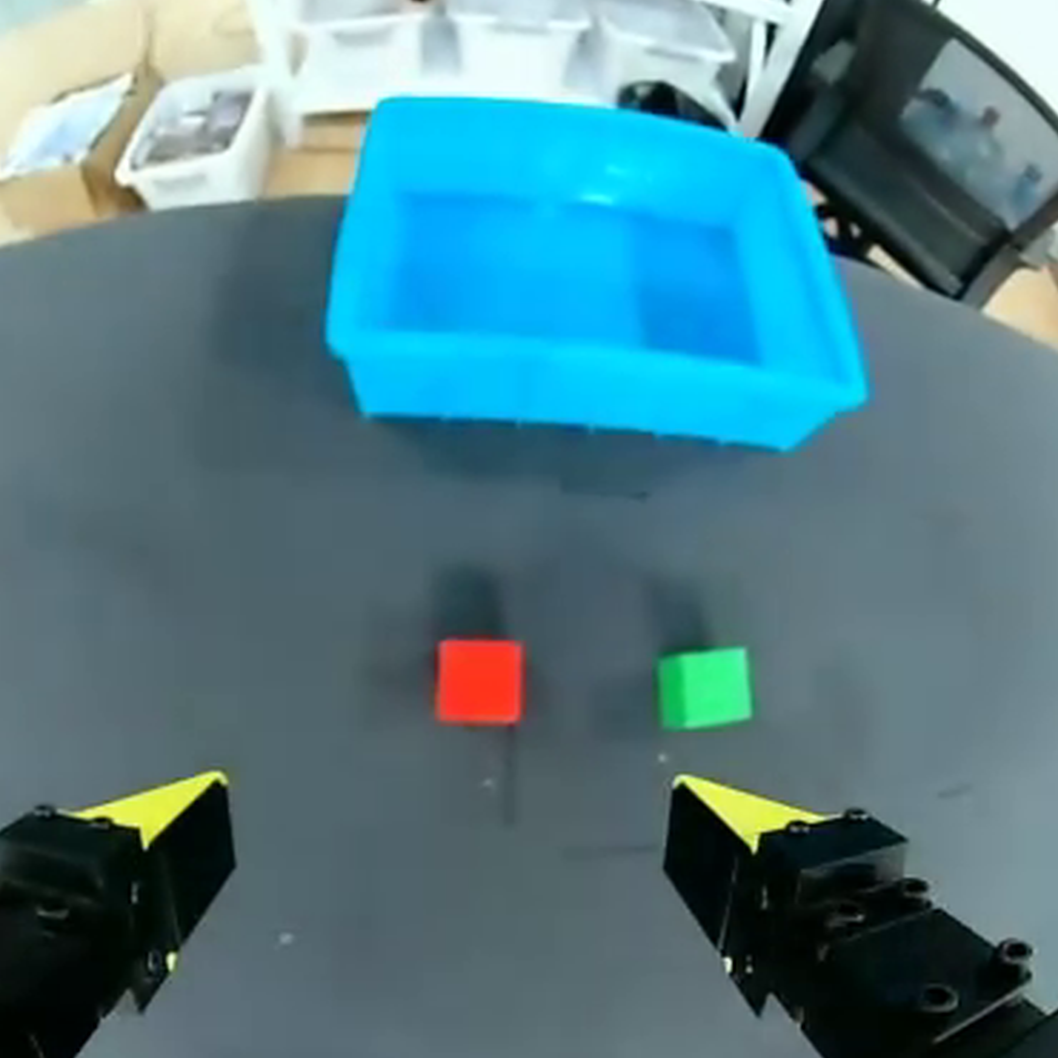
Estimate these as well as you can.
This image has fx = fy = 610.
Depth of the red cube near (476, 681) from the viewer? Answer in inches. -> 8.9
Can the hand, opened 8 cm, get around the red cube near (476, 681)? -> Yep
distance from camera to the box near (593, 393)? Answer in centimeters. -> 24.1
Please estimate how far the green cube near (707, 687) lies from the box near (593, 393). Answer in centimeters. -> 13.0
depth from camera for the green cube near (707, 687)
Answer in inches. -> 8.9
